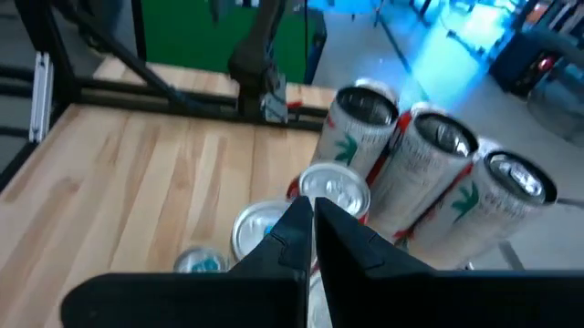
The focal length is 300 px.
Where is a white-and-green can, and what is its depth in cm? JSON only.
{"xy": [359, 122], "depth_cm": 23.5}
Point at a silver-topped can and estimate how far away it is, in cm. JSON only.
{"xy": [504, 194], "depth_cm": 20.9}
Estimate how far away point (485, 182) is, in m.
0.217
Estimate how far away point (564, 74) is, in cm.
286.1
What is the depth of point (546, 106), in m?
2.807
